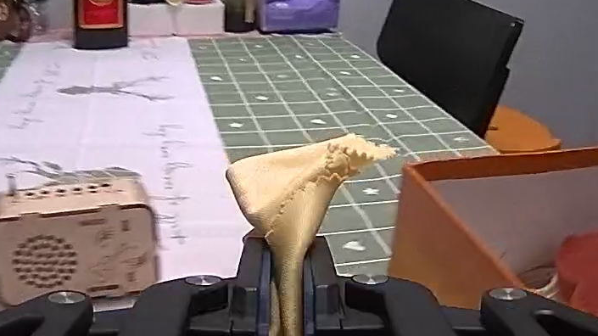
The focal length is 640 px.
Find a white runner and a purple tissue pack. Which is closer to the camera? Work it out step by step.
White runner: pixel (95, 121), depth ≈ 72.0 cm
Purple tissue pack: pixel (300, 7), depth ≈ 118.2 cm
Comparison: 72.0 < 118.2
Answer: white runner
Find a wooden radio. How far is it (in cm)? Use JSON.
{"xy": [74, 244], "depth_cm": 38.3}
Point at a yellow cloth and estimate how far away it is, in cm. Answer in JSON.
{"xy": [299, 189], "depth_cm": 15.6}
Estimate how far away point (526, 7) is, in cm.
141.6
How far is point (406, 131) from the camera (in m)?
0.738
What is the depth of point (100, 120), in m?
0.728
